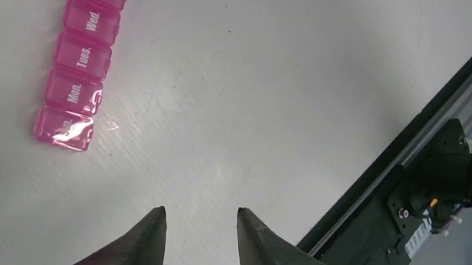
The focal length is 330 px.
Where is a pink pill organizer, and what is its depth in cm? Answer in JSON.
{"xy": [65, 123], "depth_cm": 24.6}
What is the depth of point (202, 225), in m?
0.327
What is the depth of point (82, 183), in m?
0.275
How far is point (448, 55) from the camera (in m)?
0.487
